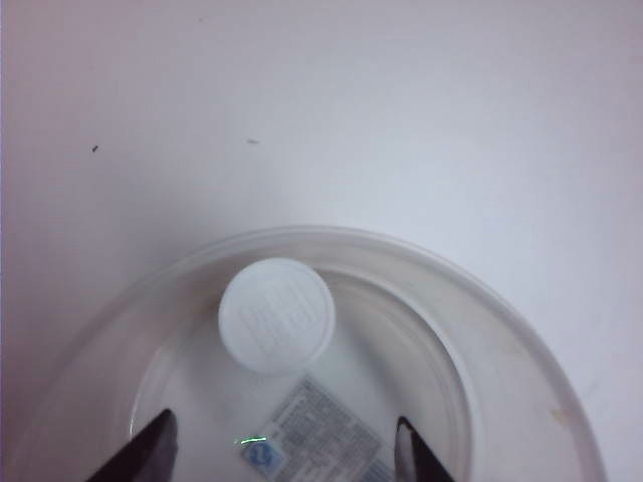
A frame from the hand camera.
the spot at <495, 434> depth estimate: 0.186 metres.
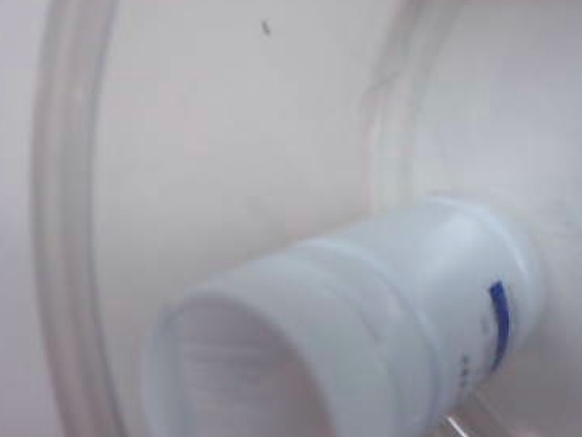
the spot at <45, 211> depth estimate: 0.198 metres.
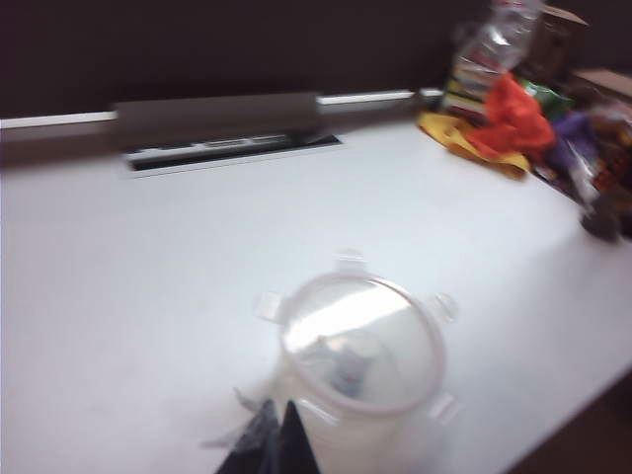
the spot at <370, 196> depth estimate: 0.716 metres.
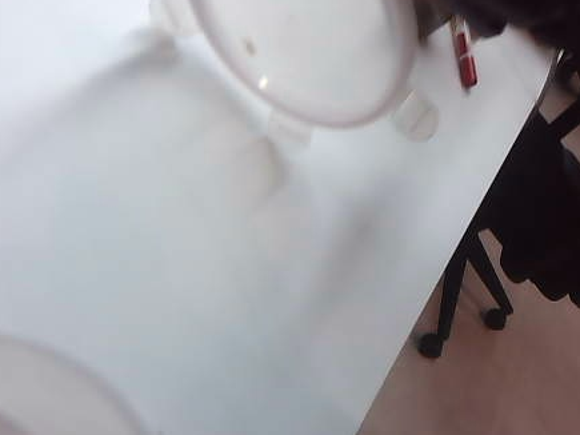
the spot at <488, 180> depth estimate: 0.656 metres.
